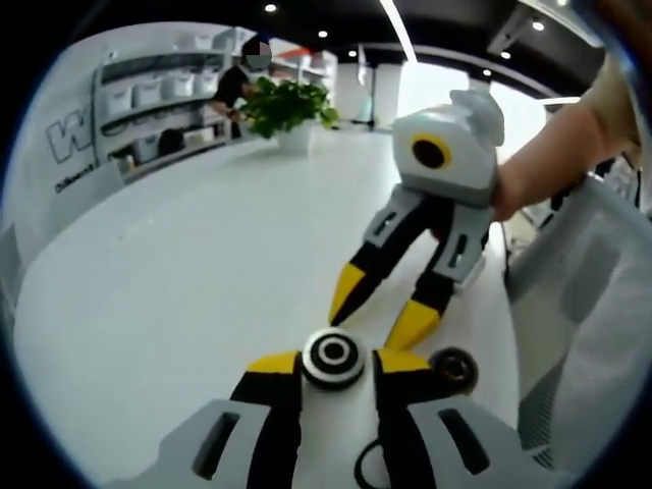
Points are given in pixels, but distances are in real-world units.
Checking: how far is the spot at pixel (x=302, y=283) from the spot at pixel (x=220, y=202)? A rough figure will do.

It comes to 27 cm.

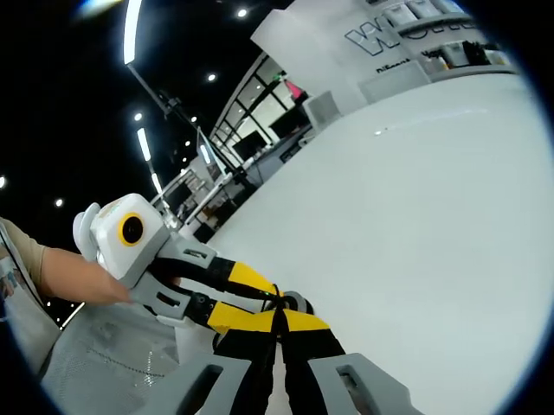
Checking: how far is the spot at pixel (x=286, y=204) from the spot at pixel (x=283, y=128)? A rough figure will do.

It comes to 291 cm.

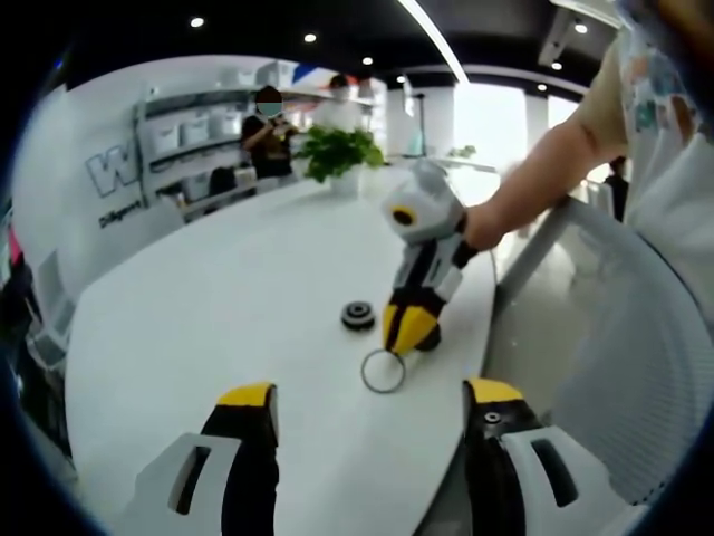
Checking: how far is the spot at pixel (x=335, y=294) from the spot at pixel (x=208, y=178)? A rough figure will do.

It comes to 228 cm.

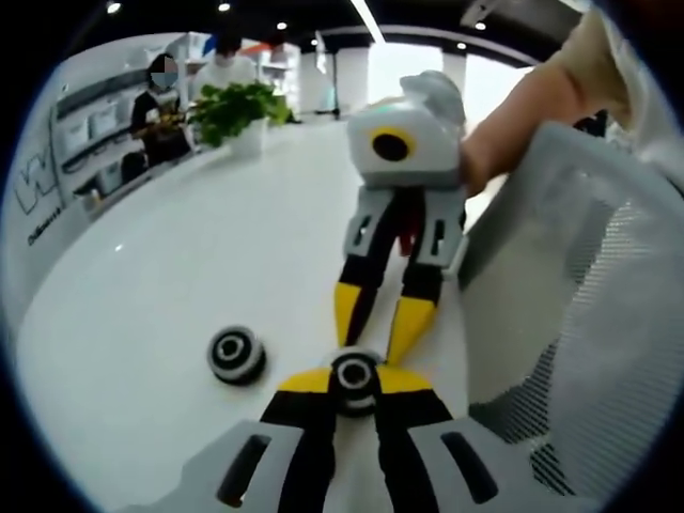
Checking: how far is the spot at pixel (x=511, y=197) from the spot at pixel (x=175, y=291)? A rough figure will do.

It comes to 37 cm.

